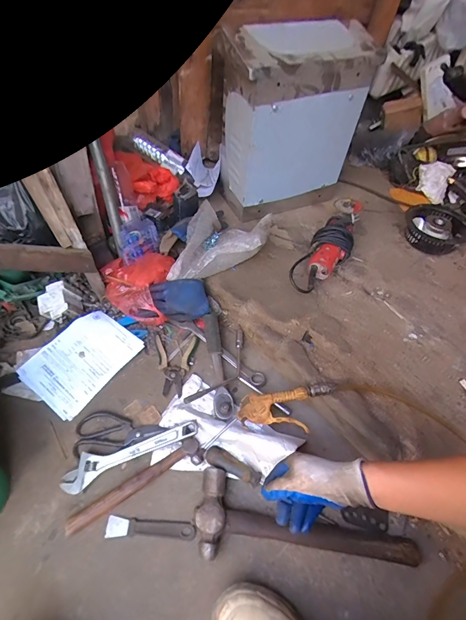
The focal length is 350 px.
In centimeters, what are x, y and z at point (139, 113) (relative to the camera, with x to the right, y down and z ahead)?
(-28.3, -59.5, 104.2)

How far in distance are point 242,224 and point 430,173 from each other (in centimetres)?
63.1

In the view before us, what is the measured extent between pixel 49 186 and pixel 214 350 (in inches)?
17.26

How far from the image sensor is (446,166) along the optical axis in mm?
1059

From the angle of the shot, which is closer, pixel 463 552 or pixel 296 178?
pixel 463 552

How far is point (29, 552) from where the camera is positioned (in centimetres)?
54.5

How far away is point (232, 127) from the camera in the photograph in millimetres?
829

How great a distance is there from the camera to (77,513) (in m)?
0.58

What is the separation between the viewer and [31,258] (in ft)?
2.05

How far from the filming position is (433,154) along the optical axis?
1144 millimetres

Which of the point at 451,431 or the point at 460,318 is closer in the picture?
the point at 451,431

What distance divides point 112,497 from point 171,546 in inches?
4.92

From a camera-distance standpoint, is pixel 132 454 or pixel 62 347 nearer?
pixel 132 454

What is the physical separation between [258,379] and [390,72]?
1.11 meters

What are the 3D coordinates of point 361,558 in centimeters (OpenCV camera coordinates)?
(20.9, 40.4, 56.0)

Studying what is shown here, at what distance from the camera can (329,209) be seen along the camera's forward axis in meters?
0.94

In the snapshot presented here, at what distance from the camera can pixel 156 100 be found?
1.02 m

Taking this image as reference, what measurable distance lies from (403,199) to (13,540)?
4.145 feet

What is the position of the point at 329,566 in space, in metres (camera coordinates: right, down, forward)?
(0.155, 0.412, 0.555)

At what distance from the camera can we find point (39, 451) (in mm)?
635

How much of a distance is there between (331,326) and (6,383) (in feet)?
2.28

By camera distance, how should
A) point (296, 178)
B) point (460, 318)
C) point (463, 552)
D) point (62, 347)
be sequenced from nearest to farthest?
point (463, 552) < point (62, 347) < point (460, 318) < point (296, 178)

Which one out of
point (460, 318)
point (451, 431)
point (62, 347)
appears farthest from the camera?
point (460, 318)
